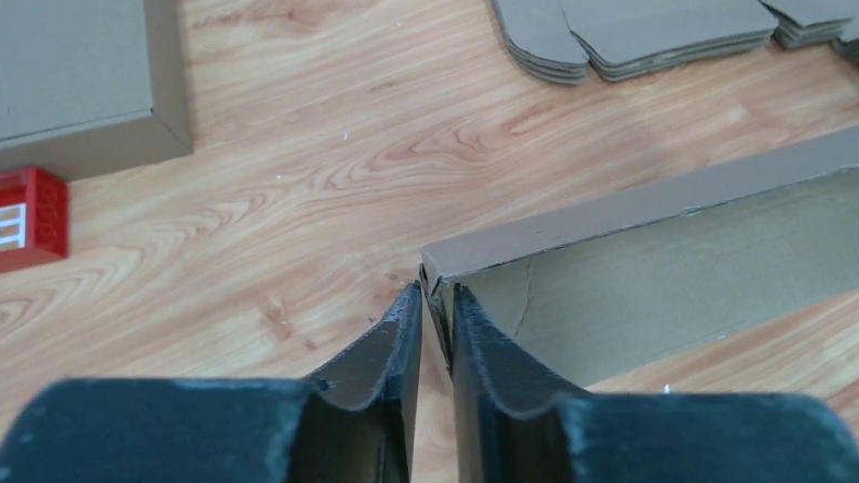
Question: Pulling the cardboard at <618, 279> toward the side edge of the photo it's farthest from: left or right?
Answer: left

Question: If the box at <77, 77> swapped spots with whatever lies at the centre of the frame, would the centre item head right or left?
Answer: left

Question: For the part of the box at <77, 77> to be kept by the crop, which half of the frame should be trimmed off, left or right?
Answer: right

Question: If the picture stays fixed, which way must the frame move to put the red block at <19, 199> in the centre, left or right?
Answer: left

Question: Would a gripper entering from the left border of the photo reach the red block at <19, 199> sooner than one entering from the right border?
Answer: yes

